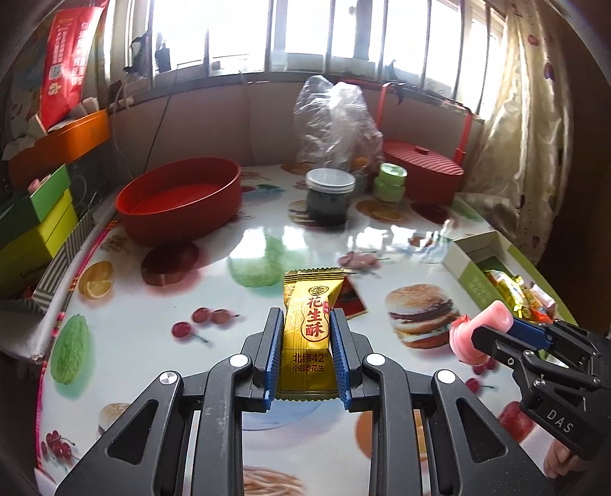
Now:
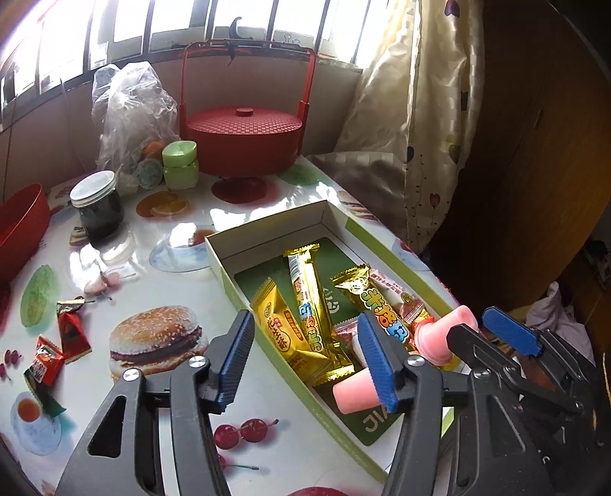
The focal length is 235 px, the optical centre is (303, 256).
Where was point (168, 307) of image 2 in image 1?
[426, 284]
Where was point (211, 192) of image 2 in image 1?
[412, 210]
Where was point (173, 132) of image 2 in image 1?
[378, 154]
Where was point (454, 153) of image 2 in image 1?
[552, 202]
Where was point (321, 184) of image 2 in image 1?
[478, 219]
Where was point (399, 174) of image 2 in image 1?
[512, 217]
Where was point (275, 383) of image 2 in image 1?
hidden
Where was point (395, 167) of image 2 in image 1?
[510, 211]
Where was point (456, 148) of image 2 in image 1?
[554, 199]
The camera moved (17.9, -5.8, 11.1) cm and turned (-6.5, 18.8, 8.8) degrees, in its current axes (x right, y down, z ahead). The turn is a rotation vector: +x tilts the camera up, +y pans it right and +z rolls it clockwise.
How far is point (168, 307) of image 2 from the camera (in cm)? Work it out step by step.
Same point in image 1: (426, 284)
Lens distortion: too large to triangulate
Depth ~ 18.0 cm
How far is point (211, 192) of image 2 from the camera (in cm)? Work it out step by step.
Same point in image 1: (412, 210)
Lens distortion: too large to triangulate
Depth ~ 30.8 cm
